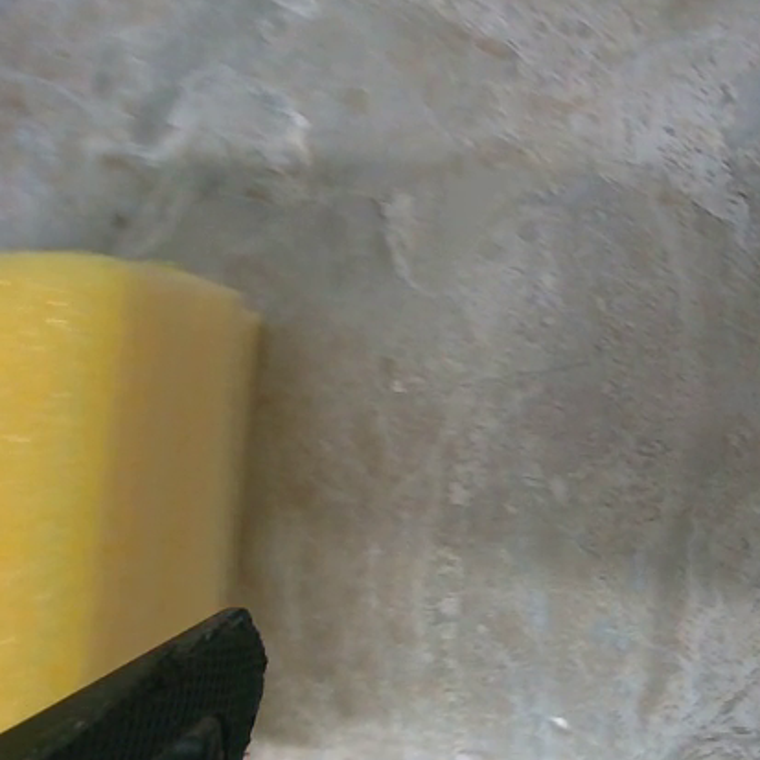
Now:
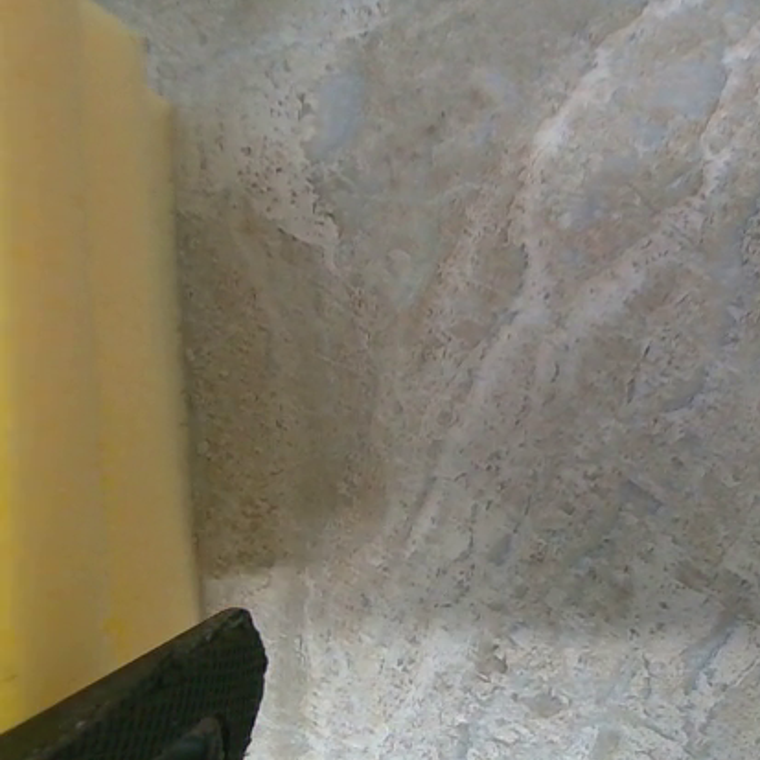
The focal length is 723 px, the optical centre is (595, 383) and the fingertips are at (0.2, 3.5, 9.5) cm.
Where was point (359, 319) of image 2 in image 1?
out of view
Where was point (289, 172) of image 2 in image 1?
[708, 153]
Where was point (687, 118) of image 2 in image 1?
out of view
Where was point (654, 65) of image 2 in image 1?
out of view
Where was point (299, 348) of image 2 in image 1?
[704, 310]
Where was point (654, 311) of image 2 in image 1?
out of view
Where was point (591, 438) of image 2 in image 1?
out of view
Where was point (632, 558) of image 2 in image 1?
out of view
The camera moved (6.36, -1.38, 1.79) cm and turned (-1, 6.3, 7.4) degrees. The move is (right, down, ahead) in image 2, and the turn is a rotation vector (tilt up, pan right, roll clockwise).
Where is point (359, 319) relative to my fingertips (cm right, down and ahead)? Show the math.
In image 1: out of view, so can't triangulate
Estimated depth ≈ 14.4 cm
Right of the camera = (x − centre x) × depth ÷ focal length = (359 − 595) × 14.4 ÷ 723 = -4.7 cm
Down from the camera = (y − centre y) × depth ÷ focal length = (319 − 383) × 14.4 ÷ 723 = -1.3 cm
From the fingertips = (right, down, depth) − fingertips = (-4.7, -1.3, 14.4) − (0.2, 3.5, 9.5) = (-4.9, -4.8, 4.9) cm
Between the fingers? no
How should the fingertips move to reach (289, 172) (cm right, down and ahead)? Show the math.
In image 1: (708, 153)
Lens distortion: small
With the camera's turn undone = (708, 153) rotated by (1, -6.3, -7.4) degrees = (597, 134)
Parallax in x = 597 − 289 = 308 px
Pixels from centre = 597 − 595 = 2 px
Depth = (focal length × move right − pixels from centre × move ahead) ÷ parallax = (723 × 6.36 − 2 × 1.79) ÷ 308 = (4598.28 − 3.58) ÷ 308 = 4594.7 ÷ 308 = 14.9 cm
Right of the camera = (x − centre x) × depth ÷ focal length = (289 − 595) × 14.9 ÷ 723 = -6.3 cm
Down from the camera = (y − centre y) × depth ÷ focal length = (172 − 383) × 14.9 ÷ 723 = -4.3 cm
From the fingertips = (right, down, depth) − fingertips = (-6.3, -4.3, 14.9) − (0.2, 3.5, 9.5) = (-6.5, -7.8, 5.4) cm
Between the fingers? no
